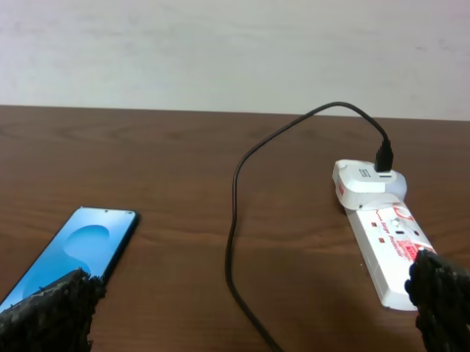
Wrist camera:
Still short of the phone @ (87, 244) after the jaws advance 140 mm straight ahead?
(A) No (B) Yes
(B) Yes
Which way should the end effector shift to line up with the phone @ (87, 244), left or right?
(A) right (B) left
(B) left
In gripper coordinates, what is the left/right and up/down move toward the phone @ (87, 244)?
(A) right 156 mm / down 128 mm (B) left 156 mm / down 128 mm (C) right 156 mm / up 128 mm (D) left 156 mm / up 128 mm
(B) left 156 mm / down 128 mm
